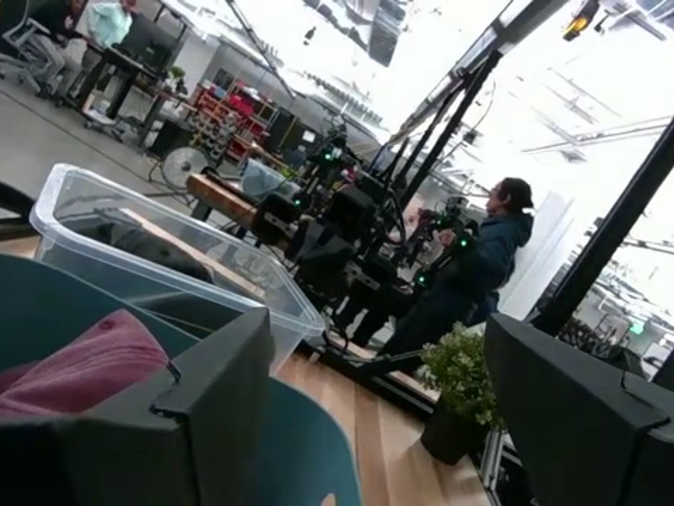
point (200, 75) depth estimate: 16.4 feet
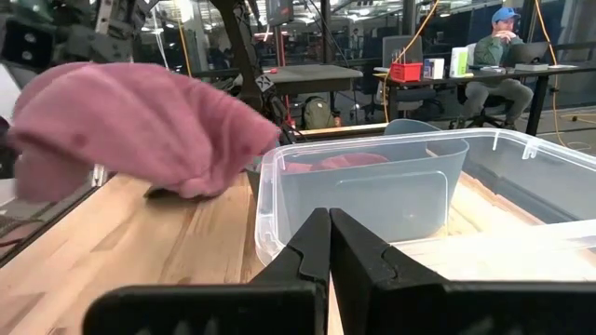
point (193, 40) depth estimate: 11.1 feet
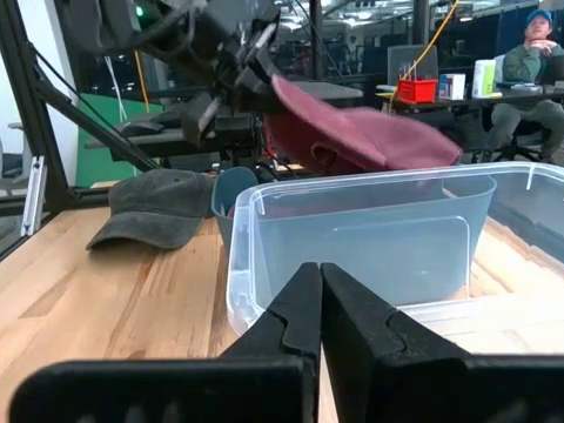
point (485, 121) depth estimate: 9.6 feet
